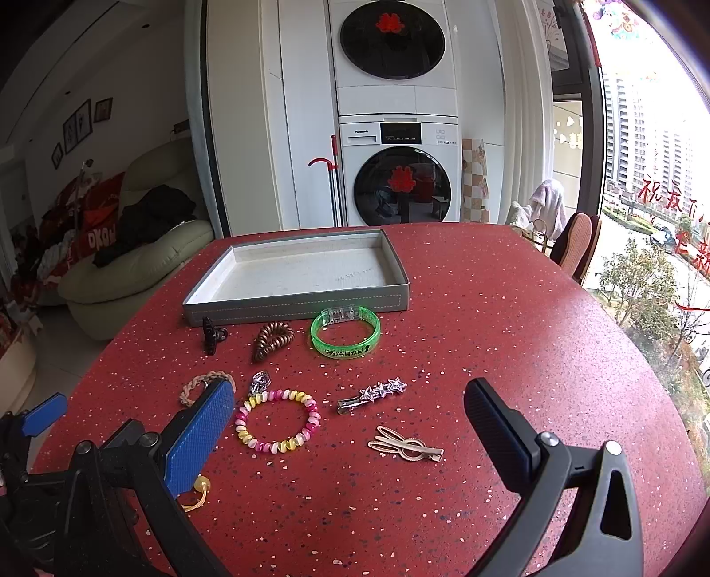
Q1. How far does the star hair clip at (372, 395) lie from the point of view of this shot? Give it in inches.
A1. Approximately 8 in

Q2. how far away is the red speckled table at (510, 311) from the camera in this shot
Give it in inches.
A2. Approximately 12 in

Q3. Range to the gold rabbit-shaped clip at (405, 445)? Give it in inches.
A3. Approximately 7 in

